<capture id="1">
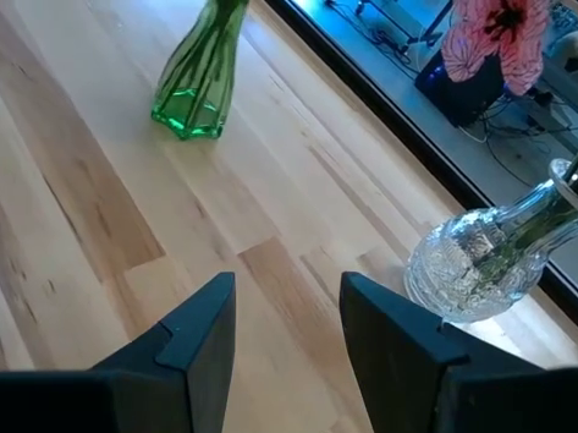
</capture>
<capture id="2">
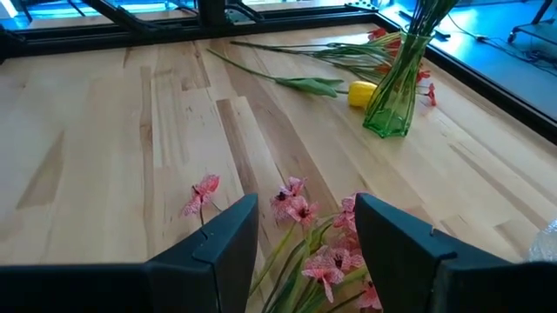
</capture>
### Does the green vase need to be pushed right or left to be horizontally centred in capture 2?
left

